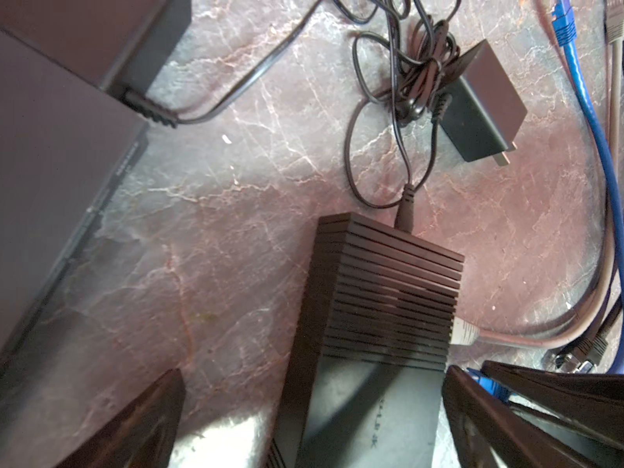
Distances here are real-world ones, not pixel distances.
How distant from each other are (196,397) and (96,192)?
0.252 feet

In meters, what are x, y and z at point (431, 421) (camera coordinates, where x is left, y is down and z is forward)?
(-0.052, 0.076, 0.114)

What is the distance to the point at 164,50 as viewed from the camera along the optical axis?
0.09 meters

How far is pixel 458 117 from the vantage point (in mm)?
148

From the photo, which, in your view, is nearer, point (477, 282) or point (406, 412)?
point (406, 412)

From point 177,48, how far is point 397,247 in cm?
11.5

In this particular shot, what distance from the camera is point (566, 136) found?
8.80 inches

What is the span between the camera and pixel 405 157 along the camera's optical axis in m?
0.14

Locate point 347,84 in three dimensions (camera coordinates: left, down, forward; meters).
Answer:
(-0.019, -0.072, 0.136)

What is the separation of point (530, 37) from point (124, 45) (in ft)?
0.92

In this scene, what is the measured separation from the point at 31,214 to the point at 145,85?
2.11 inches

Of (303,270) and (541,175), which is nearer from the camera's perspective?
(303,270)

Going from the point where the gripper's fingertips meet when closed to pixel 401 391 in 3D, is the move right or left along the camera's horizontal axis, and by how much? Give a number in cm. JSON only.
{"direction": "right", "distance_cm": 3.7}

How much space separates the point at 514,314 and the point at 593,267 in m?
0.12

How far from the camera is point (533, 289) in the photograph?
0.638 feet

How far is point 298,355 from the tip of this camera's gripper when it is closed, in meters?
0.02

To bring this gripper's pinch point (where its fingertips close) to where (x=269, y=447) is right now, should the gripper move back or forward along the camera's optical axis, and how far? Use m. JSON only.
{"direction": "forward", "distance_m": 0.018}

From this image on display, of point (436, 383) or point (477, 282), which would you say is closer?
point (436, 383)

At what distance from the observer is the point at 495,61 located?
0.14 metres

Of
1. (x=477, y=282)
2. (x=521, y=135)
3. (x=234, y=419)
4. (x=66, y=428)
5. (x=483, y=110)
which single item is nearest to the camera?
(x=66, y=428)

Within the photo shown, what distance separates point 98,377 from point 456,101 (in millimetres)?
195

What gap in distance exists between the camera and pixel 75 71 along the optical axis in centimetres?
7.1

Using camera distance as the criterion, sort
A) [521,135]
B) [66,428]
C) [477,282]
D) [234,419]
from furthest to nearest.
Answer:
[521,135] → [477,282] → [234,419] → [66,428]

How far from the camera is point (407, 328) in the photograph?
11.0 centimetres

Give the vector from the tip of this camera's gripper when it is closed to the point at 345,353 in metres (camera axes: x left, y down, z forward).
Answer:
(-0.013, -0.009, 0.004)

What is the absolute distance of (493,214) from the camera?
0.588 feet

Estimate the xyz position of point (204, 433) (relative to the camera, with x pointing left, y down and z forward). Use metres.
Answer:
(0.041, 0.072, 0.102)
